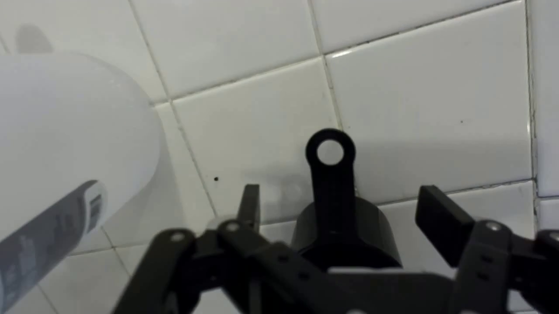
At what distance from the camera does the spot at [459, 189] appear? No need to be exact. Reply in plain English. Close to 0.22 meters.
Estimate depth: the spot at [22, 270]. No need to be exact. Reply in plain English. That's 0.14 meters.
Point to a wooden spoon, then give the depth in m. This image doesn't seem to have a wooden spoon in it.
